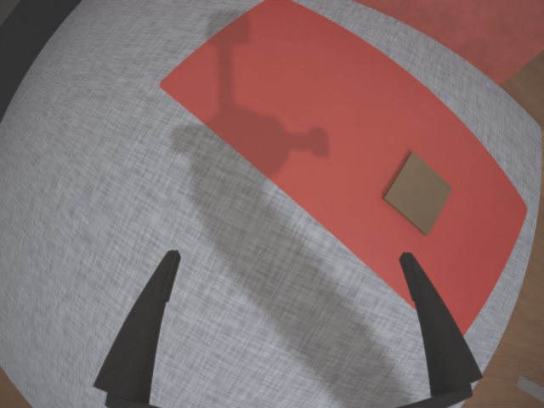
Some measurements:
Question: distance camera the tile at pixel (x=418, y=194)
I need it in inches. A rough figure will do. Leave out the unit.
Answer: 10

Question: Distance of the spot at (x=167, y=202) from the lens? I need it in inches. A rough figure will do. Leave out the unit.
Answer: 10

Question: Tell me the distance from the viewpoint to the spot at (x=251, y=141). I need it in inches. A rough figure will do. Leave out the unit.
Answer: 10

